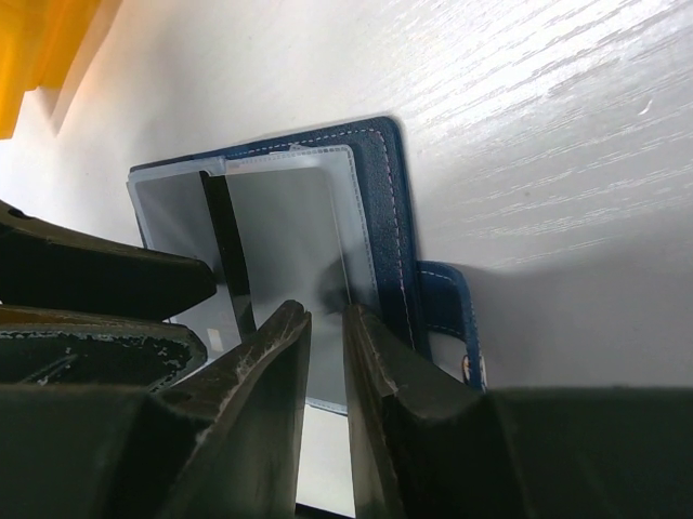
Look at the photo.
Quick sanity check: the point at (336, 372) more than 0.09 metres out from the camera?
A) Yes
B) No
A
